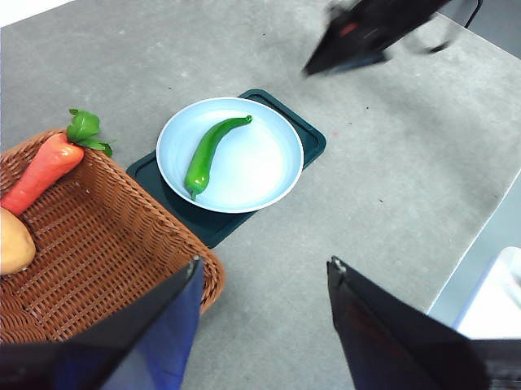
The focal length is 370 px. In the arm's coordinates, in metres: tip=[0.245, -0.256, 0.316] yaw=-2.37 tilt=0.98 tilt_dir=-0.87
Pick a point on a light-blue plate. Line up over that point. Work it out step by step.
Light-blue plate: at (257, 162)
Where the gripper would land: below the picture
Error right in the picture ≈ 0.016 m
Error up in the picture ≈ 0.292 m
Picture right, in the arm's axes = (cos(yaw), sin(yaw)) = (cos(-2.37), sin(-2.37)) = (-0.717, -0.697)
Picture up, in the arm's axes = (-sin(yaw), cos(yaw)) = (0.697, -0.717)
Move = error right * picture right + error up * picture up = 0.016 * (-0.717, -0.697) + 0.292 * (0.697, -0.717) = (0.192, -0.221) m
Goal = tip + move = (0.245, -0.256) + (0.192, -0.221) = (0.437, -0.477) m
Distance to move = sqrt(0.192^2 + (-0.221)^2) = 0.293 m
Already lined up (within 0.02 m)? 0.293 >= 0.02, so no
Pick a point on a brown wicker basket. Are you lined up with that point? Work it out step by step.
Brown wicker basket: at (109, 243)
Where the gripper would land: below the picture
Error right in the picture ≈ -0.155 m
Error up in the picture ≈ 0.151 m
Picture right, in the arm's axes = (cos(yaw), sin(yaw)) = (cos(-2.37), sin(-2.37)) = (-0.717, -0.697)
Picture up, in the arm's axes = (-sin(yaw), cos(yaw)) = (0.697, -0.717)
Move = error right * picture right + error up * picture up = -0.155 * (-0.717, -0.697) + 0.151 * (0.697, -0.717) = (0.216, 0.000) m
Goal = tip + move = (0.245, -0.256) + (0.216, 0.000) = (0.461, -0.256) m
Distance to move = sqrt(0.216^2 + 0.000^2) = 0.216 m
Lined up (within 0.02 m)? 0.216 >= 0.02, so no
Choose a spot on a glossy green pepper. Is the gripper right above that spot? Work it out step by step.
Glossy green pepper: at (198, 174)
Where the gripper would land: below the picture
Error right in the picture ≈ -0.062 m
Error up in the picture ≈ 0.243 m
Picture right, in the arm's axes = (cos(yaw), sin(yaw)) = (cos(-2.37), sin(-2.37)) = (-0.717, -0.697)
Picture up, in the arm's axes = (-sin(yaw), cos(yaw)) = (0.697, -0.717)
Move = error right * picture right + error up * picture up = -0.062 * (-0.717, -0.697) + 0.243 * (0.697, -0.717) = (0.214, -0.131) m
Goal = tip + move = (0.245, -0.256) + (0.214, -0.131) = (0.459, -0.387) m
Distance to move = sqrt(0.214^2 + (-0.131)^2) = 0.251 m
Lined up (within 0.02 m)? 0.251 >= 0.02, so no
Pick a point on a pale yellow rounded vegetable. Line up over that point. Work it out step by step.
Pale yellow rounded vegetable: at (19, 249)
Where the gripper would land: below the picture
Error right in the picture ≈ -0.226 m
Error up in the picture ≈ 0.118 m
Picture right, in the arm's axes = (cos(yaw), sin(yaw)) = (cos(-2.37), sin(-2.37)) = (-0.717, -0.697)
Picture up, in the arm's axes = (-sin(yaw), cos(yaw)) = (0.697, -0.717)
Move = error right * picture right + error up * picture up = -0.226 * (-0.717, -0.697) + 0.118 * (0.697, -0.717) = (0.244, 0.073) m
Goal = tip + move = (0.245, -0.256) + (0.244, 0.073) = (0.489, -0.183) m
Distance to move = sqrt(0.244^2 + 0.073^2) = 0.255 m
Already lined up (within 0.02 m)? 0.255 >= 0.02, so no
